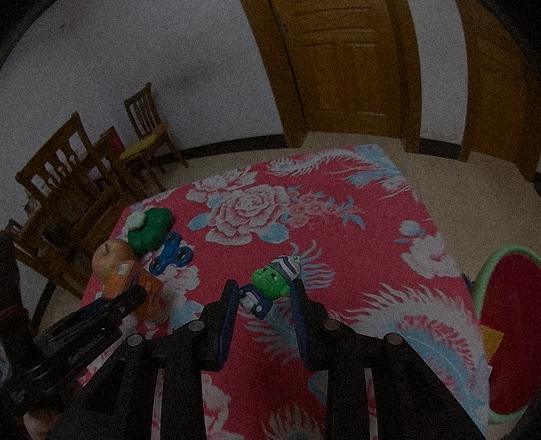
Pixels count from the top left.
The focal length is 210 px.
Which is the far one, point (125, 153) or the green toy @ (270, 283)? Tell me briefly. Point (125, 153) lies farther out.
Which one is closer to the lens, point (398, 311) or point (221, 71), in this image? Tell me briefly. The nearer one is point (398, 311).
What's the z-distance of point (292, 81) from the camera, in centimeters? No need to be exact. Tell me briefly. Its depth is about 125 cm.
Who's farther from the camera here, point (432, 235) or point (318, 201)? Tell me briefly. Point (318, 201) is the more distant one.
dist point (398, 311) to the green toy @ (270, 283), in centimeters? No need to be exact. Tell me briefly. Just about 12 cm.
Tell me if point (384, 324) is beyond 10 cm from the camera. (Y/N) Y
